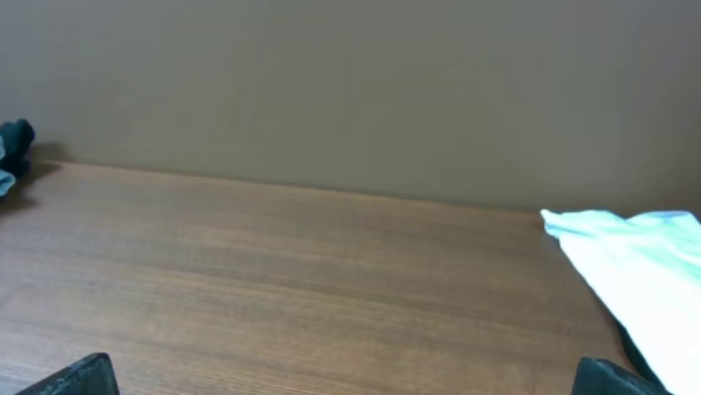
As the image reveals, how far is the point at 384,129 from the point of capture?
0.603 meters

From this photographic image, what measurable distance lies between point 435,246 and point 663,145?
297 millimetres

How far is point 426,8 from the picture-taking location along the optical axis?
20.87 inches

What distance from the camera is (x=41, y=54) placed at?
65.5cm

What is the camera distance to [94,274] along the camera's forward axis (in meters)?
0.451

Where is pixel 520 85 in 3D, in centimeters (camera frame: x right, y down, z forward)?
(19.7, -12.9, 54.8)

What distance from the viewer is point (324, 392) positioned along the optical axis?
12.95 inches

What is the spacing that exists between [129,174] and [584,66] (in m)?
0.606

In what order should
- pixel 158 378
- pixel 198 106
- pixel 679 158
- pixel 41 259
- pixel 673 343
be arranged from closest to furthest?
pixel 158 378 → pixel 673 343 → pixel 41 259 → pixel 679 158 → pixel 198 106

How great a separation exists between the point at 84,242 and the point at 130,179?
0.176 meters

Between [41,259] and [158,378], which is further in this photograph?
[41,259]

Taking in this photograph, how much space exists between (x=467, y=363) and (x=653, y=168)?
0.375 metres

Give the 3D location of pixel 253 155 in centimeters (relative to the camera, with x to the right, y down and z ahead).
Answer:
(-13.3, -5.7, 65.6)

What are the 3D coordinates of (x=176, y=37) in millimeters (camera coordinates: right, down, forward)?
(-220, -203, 604)

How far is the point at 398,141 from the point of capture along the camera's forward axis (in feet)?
1.989

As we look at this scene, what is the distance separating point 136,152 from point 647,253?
66.2 cm

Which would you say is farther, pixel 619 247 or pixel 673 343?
pixel 619 247

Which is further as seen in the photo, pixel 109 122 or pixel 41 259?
pixel 109 122

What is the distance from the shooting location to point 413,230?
1.810 feet

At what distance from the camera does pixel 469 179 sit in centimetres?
61.0

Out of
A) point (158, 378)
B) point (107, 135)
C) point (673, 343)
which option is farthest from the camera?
point (107, 135)

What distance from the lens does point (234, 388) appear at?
330 millimetres

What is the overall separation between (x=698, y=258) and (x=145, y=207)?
0.613 m
